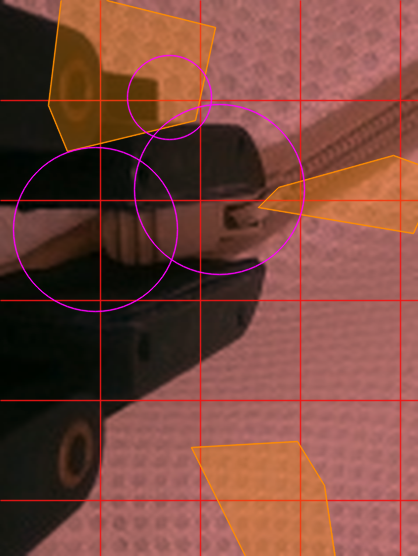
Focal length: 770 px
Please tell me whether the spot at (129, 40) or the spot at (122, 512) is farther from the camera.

the spot at (122, 512)

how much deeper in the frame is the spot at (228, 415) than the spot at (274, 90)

roughly 0.042 m

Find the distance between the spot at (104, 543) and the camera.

roughly 0.134 m

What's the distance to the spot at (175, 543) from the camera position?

roughly 0.137 m

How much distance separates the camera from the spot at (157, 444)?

roughly 0.134 m

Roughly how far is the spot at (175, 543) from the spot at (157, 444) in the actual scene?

roughly 0.017 m

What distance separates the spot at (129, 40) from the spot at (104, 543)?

roughly 0.082 m

